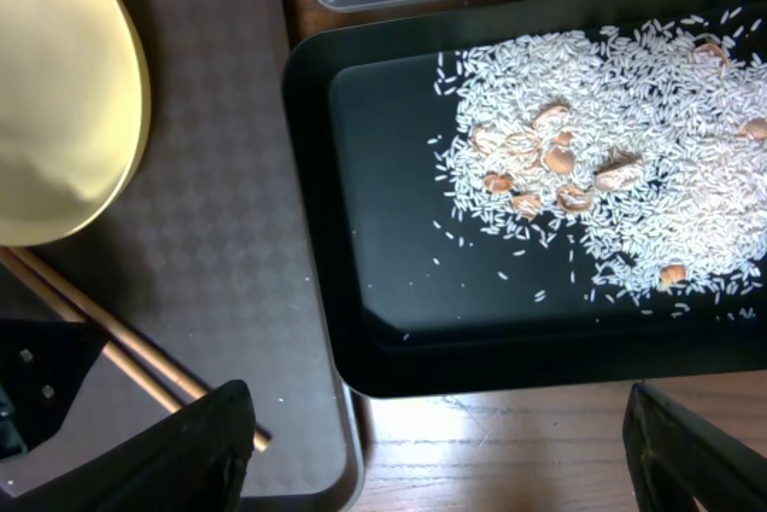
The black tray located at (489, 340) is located 0.19 meters from the end effector's fingertips.
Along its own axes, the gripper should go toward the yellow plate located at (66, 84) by 0.21 meters to the left and 0.05 meters up.
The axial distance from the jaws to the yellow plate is 0.21 meters.
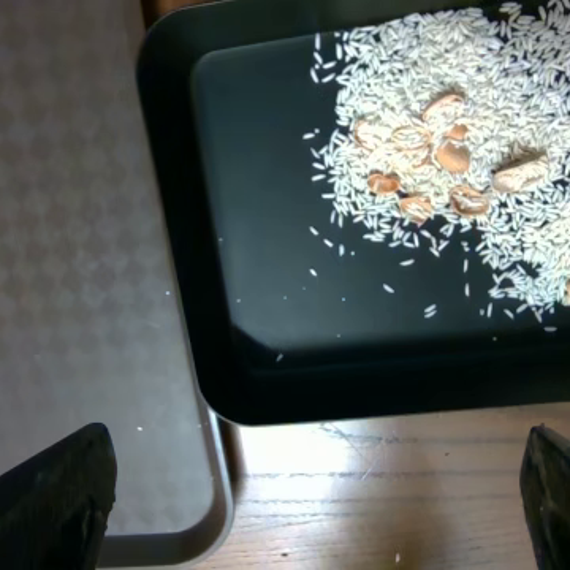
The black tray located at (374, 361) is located 0.18 meters from the end effector's fingertips.
